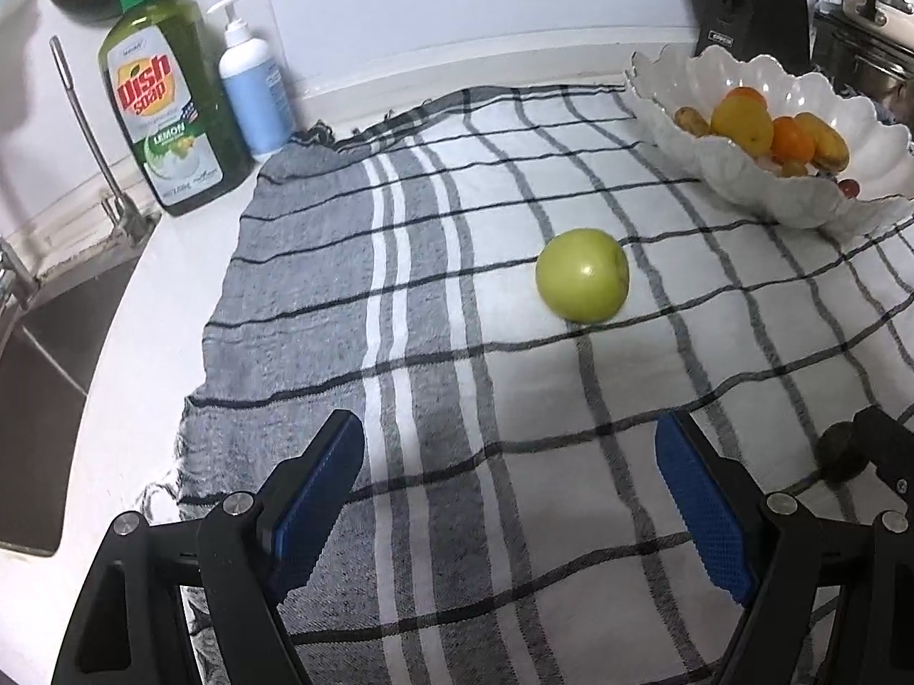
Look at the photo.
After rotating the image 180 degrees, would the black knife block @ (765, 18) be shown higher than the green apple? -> no
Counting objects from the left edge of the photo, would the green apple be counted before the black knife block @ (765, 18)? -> yes
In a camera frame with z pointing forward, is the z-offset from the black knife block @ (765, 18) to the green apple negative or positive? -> negative
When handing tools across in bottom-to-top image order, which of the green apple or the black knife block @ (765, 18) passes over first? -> the green apple
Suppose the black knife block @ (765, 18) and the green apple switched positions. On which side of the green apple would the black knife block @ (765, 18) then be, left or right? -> left
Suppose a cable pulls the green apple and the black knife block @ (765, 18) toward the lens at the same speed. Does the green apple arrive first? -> yes
